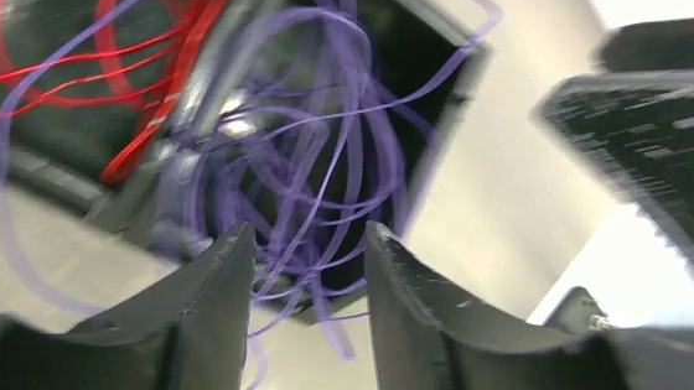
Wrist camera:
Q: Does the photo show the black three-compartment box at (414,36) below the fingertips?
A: No.
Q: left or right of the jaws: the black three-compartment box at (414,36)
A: Confirmed: right.
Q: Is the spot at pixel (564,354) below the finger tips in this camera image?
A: Yes.
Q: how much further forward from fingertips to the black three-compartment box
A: Close to 0.147m.
